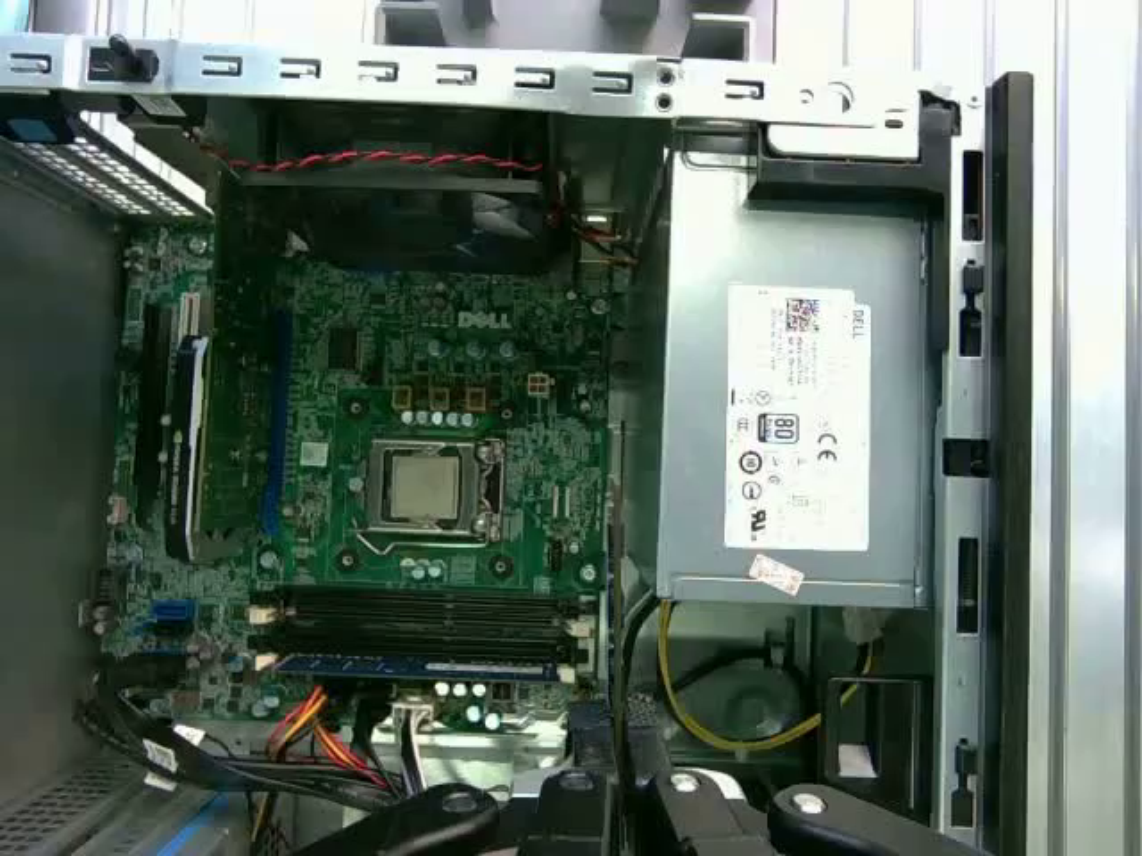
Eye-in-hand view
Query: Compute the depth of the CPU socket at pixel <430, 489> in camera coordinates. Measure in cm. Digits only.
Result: 34.3
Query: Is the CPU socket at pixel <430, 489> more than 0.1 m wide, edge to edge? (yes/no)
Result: no
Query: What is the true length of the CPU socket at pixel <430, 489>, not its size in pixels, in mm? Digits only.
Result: 66
